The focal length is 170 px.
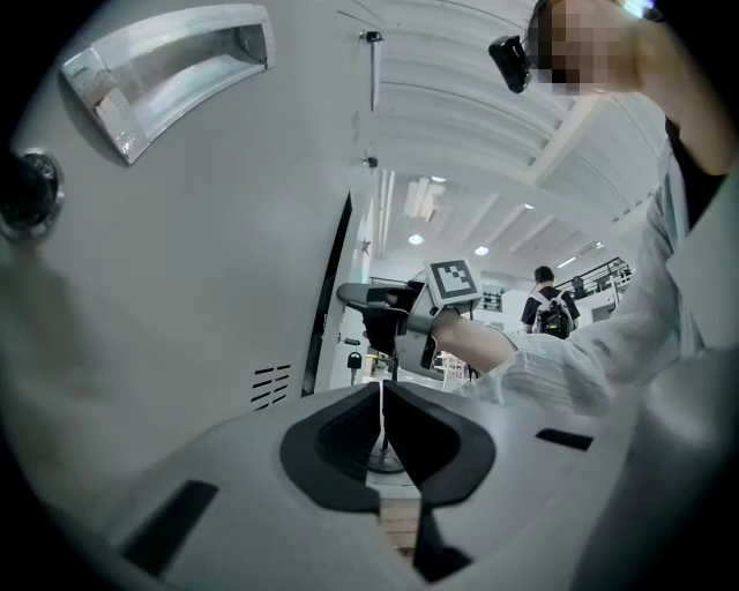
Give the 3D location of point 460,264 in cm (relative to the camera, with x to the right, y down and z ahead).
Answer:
(11.4, -4.5, 21.8)

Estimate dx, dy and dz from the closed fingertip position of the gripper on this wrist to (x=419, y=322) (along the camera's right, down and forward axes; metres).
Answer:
(0.044, -0.025, 0.089)

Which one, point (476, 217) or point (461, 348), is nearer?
point (461, 348)

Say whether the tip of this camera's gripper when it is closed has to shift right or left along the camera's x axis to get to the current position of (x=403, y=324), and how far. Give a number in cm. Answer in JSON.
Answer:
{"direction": "right", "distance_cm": 3.3}

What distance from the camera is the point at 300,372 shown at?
0.681 ft

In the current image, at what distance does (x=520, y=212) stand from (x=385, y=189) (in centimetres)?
395.2

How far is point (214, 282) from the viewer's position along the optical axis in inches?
2.87

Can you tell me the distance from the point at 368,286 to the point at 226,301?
0.172 metres

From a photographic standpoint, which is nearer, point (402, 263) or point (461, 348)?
point (461, 348)

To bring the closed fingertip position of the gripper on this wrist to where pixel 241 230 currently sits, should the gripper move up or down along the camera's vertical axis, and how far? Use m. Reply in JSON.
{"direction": "up", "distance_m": 0.094}

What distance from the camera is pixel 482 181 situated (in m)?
1.332

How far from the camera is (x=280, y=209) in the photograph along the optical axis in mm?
118

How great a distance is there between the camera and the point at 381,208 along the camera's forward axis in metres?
4.758

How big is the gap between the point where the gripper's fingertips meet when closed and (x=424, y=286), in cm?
12.9

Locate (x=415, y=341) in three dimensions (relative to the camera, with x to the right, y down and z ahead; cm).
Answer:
(4.9, 5.3, 20.8)

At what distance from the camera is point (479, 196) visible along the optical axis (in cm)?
395.2

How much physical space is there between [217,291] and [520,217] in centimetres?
629.9

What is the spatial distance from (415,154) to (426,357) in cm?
170.2

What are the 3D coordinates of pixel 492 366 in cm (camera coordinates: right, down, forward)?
(14.1, 8.2, 18.0)

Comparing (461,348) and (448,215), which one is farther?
(448,215)

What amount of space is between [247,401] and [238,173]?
15.3 centimetres

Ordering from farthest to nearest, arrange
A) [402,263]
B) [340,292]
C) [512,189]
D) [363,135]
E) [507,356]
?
[402,263], [512,189], [363,135], [340,292], [507,356]

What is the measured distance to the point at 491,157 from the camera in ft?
4.016

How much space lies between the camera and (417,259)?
6144 mm

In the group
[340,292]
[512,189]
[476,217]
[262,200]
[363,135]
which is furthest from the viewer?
[476,217]

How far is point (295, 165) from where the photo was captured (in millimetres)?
120

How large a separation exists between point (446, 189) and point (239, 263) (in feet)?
17.243
